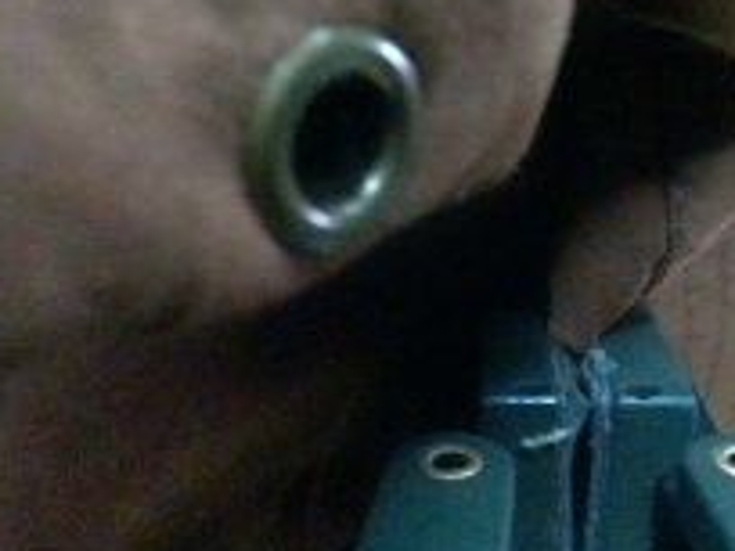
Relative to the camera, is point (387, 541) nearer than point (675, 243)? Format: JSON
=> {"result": true}
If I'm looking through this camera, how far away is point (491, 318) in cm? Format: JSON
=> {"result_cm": 9.4}
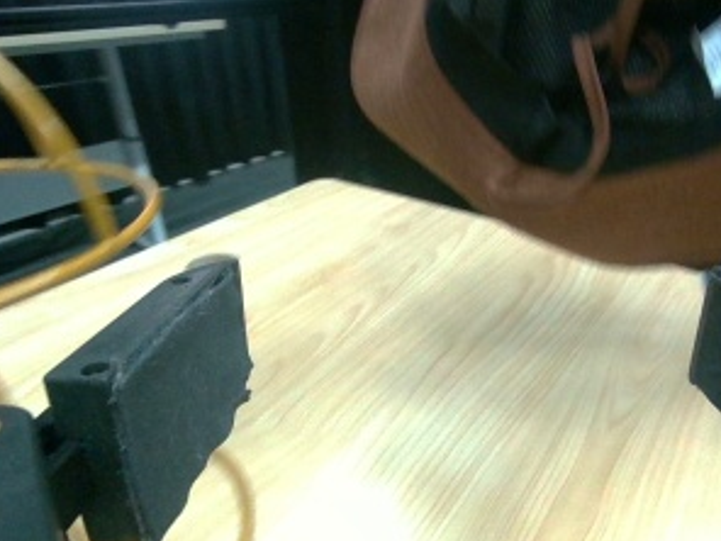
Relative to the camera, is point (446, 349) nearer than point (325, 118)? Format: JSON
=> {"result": true}
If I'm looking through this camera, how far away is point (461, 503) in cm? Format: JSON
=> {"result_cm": 28.2}
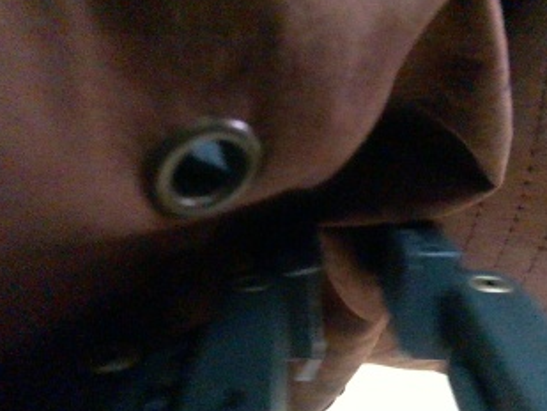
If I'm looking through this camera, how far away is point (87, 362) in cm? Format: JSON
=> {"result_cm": 6.6}
